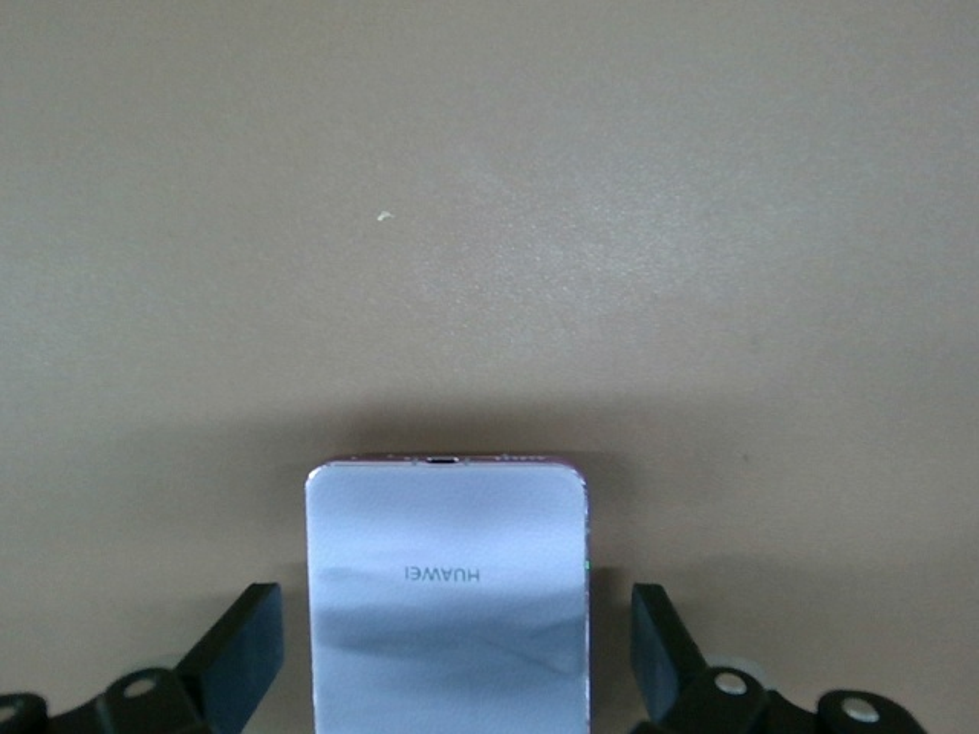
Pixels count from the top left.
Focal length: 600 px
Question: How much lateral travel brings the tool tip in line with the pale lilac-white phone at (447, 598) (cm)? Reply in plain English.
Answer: 0.2 cm to the left, approximately.

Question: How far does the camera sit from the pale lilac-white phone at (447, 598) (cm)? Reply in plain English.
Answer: 15.4 cm or so.

